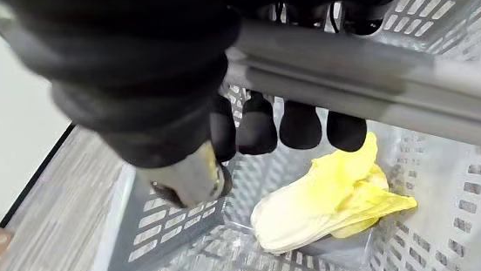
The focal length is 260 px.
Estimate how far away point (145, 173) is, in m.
0.071
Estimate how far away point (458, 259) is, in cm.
17.8
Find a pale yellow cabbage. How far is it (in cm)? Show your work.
Pixel: (332, 199)
Edge pixels: (310, 167), (345, 238)
Size in pixels = √((345 - 310)² + (238 - 167)²) = 79 px
True size ≈ 9.2 cm
Distance = focal length × true size / size in pixels = 260 × 9.2 / 79 = 30.3 cm
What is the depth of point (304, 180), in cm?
33.0
